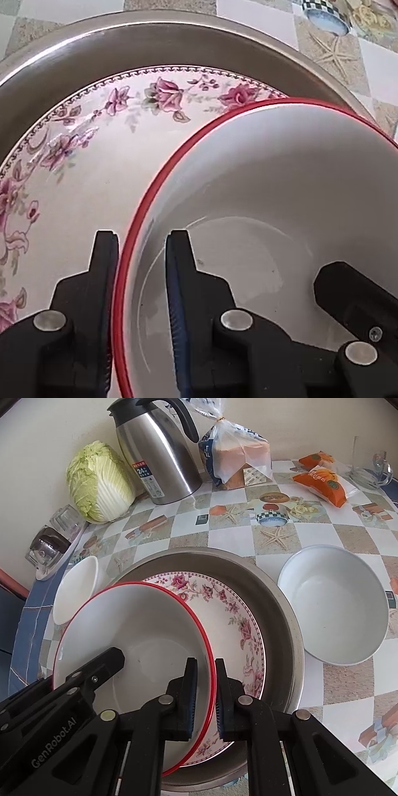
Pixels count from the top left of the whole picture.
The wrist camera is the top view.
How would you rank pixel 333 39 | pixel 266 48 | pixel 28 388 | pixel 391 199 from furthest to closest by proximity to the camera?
1. pixel 333 39
2. pixel 266 48
3. pixel 391 199
4. pixel 28 388

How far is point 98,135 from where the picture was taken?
0.550ft

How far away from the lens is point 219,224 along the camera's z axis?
0.495 ft

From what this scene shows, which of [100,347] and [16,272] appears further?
[16,272]

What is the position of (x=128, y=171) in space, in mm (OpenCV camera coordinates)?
(-31, -12, 178)

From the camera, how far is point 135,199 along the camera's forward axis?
7.00 inches

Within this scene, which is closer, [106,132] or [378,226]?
[378,226]

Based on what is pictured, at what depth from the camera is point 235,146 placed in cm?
12.6

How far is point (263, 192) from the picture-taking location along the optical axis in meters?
0.148

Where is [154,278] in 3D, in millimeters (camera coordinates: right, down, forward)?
(-15, 27, 137)

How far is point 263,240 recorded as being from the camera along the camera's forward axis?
0.508 ft

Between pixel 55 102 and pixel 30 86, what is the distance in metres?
0.013

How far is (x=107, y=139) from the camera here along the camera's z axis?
17.1cm

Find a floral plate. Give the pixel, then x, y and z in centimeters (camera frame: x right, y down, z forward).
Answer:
(62, 161), at (-5.5, -1.5, 15.9)

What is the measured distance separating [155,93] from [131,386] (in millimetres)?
130

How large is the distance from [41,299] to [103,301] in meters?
0.071

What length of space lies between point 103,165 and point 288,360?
12.3 centimetres

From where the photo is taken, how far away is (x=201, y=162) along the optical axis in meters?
0.122
